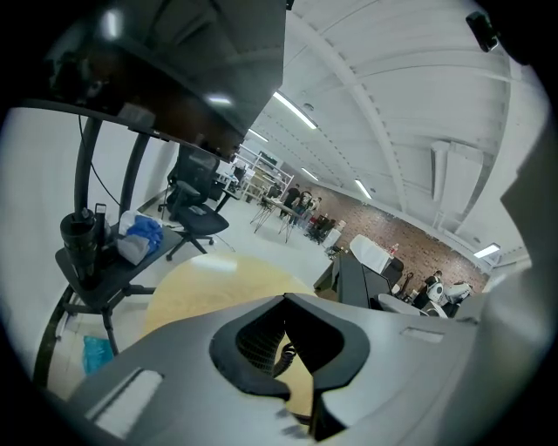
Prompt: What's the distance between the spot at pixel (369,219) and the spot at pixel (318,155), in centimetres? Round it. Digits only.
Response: 271

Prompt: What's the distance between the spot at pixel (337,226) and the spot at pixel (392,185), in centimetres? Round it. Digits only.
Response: 218

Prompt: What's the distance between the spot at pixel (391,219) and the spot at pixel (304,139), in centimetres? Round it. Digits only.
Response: 363

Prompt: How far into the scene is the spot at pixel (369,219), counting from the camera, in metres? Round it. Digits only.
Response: 3.83

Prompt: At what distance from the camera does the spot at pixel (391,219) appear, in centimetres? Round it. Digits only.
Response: 335

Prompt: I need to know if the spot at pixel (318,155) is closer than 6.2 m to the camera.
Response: Yes

